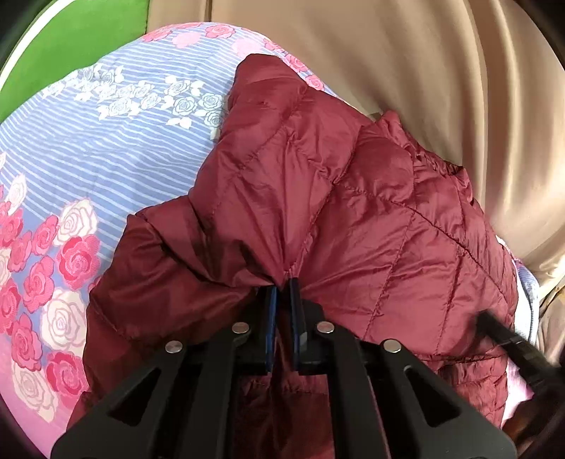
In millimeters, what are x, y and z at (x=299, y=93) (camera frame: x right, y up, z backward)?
(16, 120, -161)

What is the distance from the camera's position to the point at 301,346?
0.072 meters

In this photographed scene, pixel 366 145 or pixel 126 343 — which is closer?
pixel 126 343

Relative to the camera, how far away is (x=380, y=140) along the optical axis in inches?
7.00

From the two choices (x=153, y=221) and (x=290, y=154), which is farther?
(x=290, y=154)

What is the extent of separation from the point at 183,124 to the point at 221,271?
5.73 inches

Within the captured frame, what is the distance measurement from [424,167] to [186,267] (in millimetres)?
228

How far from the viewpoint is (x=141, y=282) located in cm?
8.9

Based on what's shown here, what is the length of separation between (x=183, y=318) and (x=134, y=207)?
3.17 inches

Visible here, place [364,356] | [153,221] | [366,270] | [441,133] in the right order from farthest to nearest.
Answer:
[441,133] → [366,270] → [153,221] → [364,356]

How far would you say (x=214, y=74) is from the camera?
190 mm

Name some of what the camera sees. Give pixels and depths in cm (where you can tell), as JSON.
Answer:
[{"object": "beige curtain", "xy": [441, 71]}, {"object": "maroon quilted jacket", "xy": [353, 219], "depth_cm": 13.9}]

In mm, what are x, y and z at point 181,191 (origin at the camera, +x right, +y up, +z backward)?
(-70, 28, -138)

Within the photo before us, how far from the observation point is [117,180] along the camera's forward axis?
0.119 metres

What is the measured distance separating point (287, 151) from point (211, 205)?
0.061m

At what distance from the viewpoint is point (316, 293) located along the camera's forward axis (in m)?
0.124

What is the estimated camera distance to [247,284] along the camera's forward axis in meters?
0.109

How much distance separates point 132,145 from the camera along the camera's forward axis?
0.137 meters
